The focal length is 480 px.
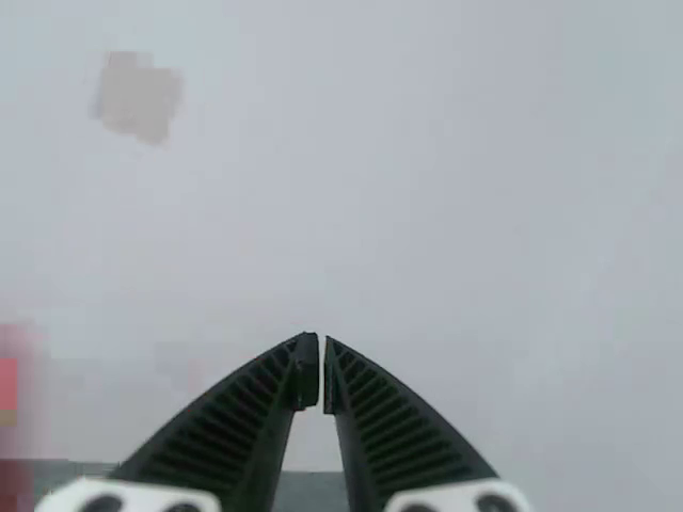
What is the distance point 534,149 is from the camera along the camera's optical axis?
17.65 inches

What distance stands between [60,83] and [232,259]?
18.3 centimetres

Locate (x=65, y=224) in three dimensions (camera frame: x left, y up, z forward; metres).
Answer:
(0.231, 0.026, 0.385)

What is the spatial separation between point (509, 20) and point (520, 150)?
0.364 ft

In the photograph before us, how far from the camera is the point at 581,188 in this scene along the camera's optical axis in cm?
47.3

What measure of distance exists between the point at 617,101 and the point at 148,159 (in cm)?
41.1

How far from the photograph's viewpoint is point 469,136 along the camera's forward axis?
430 millimetres

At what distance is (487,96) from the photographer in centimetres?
41.8

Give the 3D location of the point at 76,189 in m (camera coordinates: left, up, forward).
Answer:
(0.217, 0.052, 0.376)

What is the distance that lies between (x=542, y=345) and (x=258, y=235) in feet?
1.097

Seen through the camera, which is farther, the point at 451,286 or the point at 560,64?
the point at 451,286

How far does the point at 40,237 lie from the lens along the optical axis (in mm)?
384

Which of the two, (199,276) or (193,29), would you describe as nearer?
(193,29)

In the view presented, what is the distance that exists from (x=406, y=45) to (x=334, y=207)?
0.146m

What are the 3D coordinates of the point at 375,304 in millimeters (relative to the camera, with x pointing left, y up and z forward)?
(-20, -48, 476)

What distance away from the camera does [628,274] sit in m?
0.519

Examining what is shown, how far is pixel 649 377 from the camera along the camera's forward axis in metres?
0.510

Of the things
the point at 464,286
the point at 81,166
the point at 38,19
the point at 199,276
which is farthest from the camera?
the point at 464,286

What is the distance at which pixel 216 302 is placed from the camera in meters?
0.442

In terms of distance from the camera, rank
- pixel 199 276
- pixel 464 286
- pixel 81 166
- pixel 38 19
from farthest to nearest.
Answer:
pixel 464 286, pixel 199 276, pixel 81 166, pixel 38 19

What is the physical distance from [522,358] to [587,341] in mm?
79

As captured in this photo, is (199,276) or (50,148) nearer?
(50,148)

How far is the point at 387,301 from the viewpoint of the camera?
478 mm
